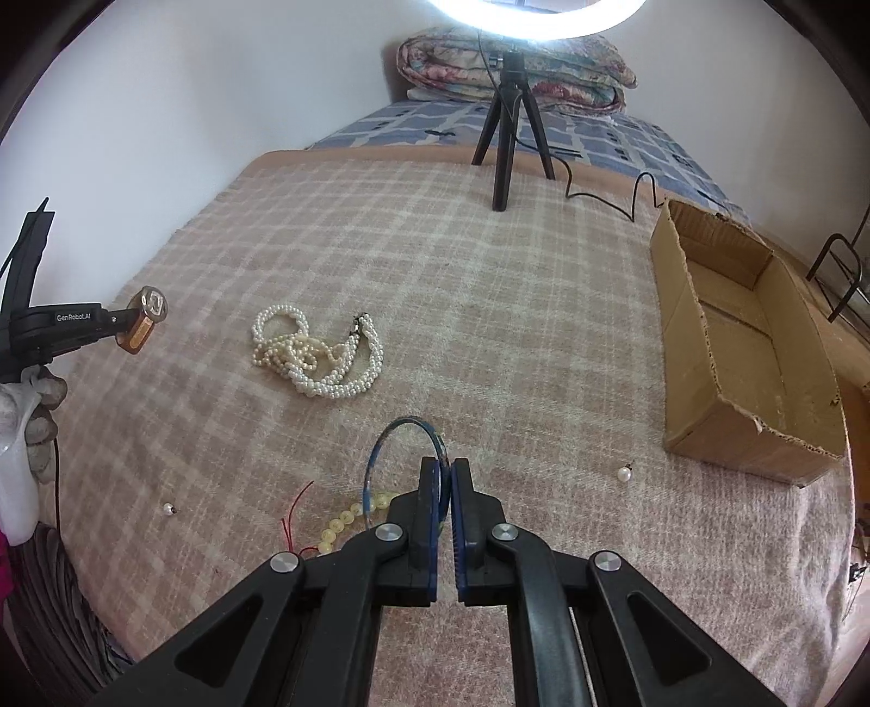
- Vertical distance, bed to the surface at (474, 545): 10 cm.
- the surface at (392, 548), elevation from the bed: 10 cm.
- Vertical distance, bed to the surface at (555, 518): 0 cm.
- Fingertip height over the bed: 5 cm.
